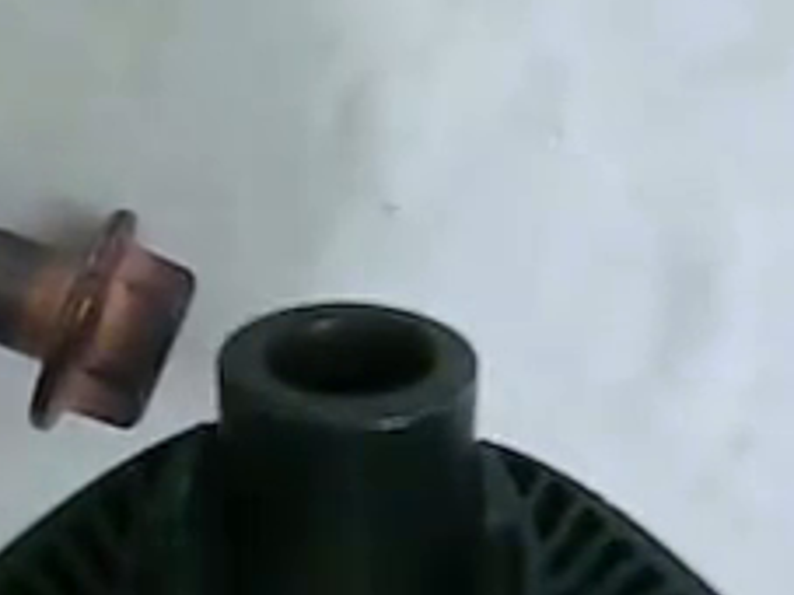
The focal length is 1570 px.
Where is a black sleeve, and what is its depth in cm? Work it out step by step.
Location: (348, 561)
Endpoints: (209, 557), (486, 569)
Size in the image = √((486 - 209)² + (569 - 557)²) = 277 px
True size ≈ 2.1 cm
Distance from the camera = focal length × true size / size in the image = 1570 × 2.1 / 277 = 11.9 cm
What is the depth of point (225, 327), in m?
0.149
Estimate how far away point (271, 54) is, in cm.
14.2
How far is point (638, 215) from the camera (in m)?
0.148
